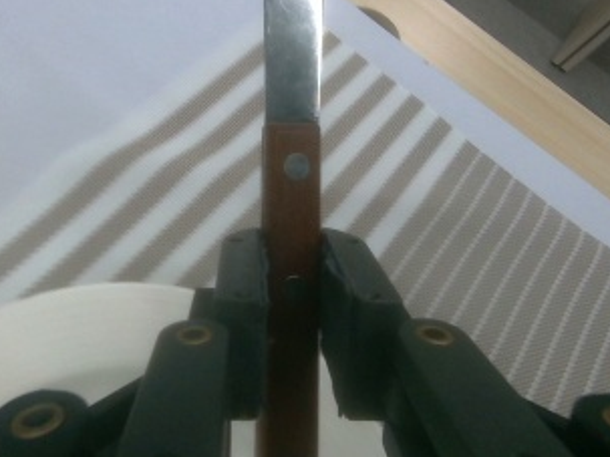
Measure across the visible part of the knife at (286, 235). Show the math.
Actual size ≈ 1.2 cm
Endpoints: (262, 235), (320, 236)
Size in pixels = √((320 − 262)² + (236 − 235)²) = 58 px
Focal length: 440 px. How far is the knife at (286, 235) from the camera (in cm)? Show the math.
Depth = focal length × actual size ÷ size in pixels = 440 × 1.2 ÷ 58 = 9.1 cm
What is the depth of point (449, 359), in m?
0.062
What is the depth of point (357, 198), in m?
0.247
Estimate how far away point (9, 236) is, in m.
0.202
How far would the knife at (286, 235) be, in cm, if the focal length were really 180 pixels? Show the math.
Depth = focal length × actual size ÷ size in pixels = 180 × 1.2 ÷ 58 = 3.7 cm
